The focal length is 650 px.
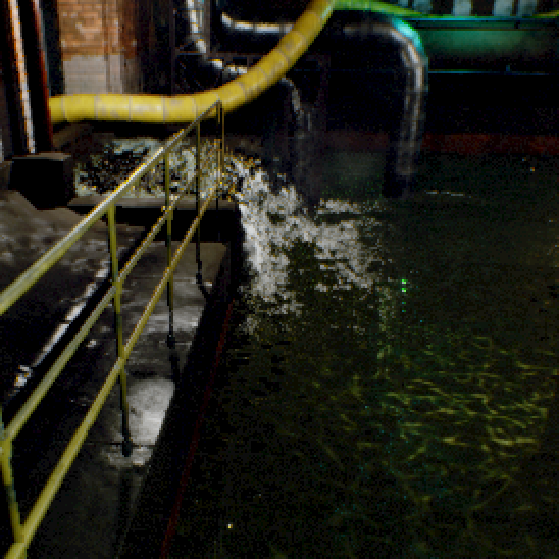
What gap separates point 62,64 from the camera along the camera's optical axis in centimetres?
1053

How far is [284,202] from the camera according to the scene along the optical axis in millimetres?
12952

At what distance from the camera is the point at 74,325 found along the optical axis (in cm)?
448

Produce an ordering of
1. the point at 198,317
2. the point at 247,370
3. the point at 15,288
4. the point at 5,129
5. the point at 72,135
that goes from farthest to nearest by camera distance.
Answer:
the point at 247,370, the point at 72,135, the point at 5,129, the point at 198,317, the point at 15,288

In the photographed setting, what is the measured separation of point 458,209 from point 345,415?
8539 millimetres

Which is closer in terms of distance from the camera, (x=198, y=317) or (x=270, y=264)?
(x=198, y=317)

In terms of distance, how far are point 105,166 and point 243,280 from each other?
3.10m

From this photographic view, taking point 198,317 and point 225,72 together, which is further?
point 225,72

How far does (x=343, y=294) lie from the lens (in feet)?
61.9

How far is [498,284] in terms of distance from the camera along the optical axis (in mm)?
19375

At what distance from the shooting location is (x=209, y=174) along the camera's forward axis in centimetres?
1004

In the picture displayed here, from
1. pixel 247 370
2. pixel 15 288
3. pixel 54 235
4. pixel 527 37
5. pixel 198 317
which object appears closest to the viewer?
pixel 15 288

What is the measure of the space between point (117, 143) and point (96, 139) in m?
0.32

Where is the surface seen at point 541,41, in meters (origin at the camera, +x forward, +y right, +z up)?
(15.99, 5.72, 5.12)

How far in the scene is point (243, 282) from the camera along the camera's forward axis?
9.02 m

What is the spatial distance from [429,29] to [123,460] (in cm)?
1494

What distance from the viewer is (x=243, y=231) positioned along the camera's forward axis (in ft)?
26.6

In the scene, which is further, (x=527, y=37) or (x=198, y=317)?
(x=527, y=37)

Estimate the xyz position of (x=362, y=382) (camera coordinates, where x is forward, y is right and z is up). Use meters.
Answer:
(14.47, 1.78, -2.36)

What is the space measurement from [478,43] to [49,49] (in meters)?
9.73

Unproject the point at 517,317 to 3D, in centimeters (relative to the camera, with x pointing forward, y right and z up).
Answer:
(1822, 630, -115)

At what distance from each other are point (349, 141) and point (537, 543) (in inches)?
481

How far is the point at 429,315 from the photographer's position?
18130mm
